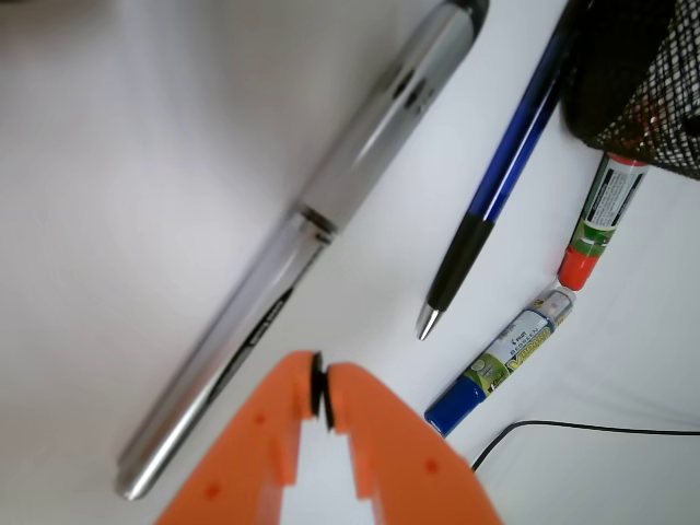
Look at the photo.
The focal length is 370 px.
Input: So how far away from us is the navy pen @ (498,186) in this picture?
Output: 5.1 inches
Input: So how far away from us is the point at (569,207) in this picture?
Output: 8.3 inches
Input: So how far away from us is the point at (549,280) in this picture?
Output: 10.1 inches
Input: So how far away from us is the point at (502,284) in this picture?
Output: 8.3 inches
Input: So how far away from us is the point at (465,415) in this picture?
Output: 8.9 inches
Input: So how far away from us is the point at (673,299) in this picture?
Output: 19.1 inches
